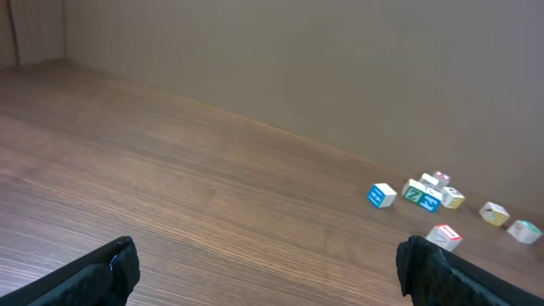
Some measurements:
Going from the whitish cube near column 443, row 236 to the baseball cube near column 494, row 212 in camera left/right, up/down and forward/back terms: 7.0 inches to the right, 0.3 inches up and 4.9 inches forward.
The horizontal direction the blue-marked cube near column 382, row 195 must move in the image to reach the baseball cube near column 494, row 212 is right.
